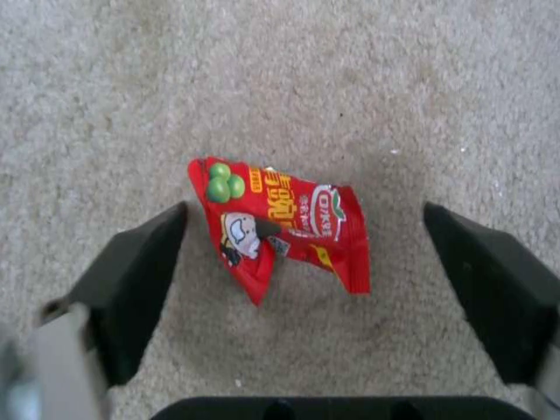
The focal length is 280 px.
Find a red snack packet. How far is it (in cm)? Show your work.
Pixel: (265, 213)
Endpoints: (210, 233), (363, 217)
Size in the image = √((363 - 210)² + (233 - 217)²) = 154 px
Physical size ≈ 6.4 cm
Depth = focal length · physical size / size in the image = 280 · 6.4 / 154 = 11.6 cm
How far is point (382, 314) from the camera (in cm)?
12.9
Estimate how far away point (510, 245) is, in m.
0.09
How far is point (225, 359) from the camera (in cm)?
12.3
